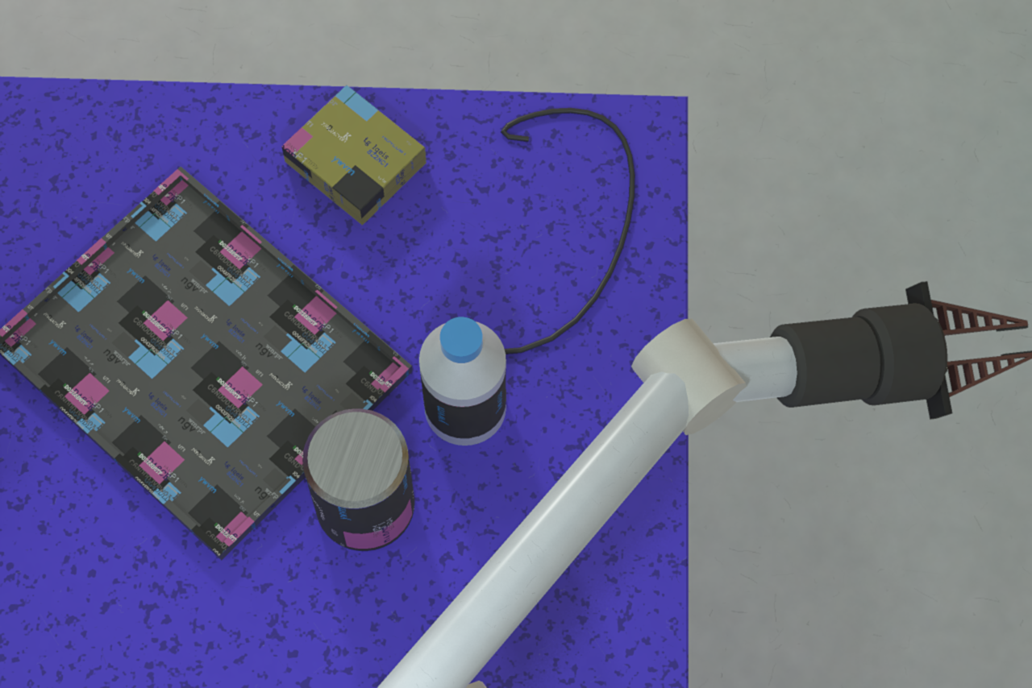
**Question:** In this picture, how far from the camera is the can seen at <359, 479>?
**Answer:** about 1.39 m

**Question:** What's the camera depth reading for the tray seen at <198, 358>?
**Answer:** about 1.54 m

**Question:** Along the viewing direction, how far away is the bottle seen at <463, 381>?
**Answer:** about 1.42 m

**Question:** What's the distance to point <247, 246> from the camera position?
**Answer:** about 1.57 m

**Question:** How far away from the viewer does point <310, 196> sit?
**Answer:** about 1.60 m

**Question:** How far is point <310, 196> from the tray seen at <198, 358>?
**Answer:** about 0.16 m

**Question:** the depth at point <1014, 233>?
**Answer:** about 2.55 m

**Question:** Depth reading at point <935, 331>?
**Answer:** about 1.36 m

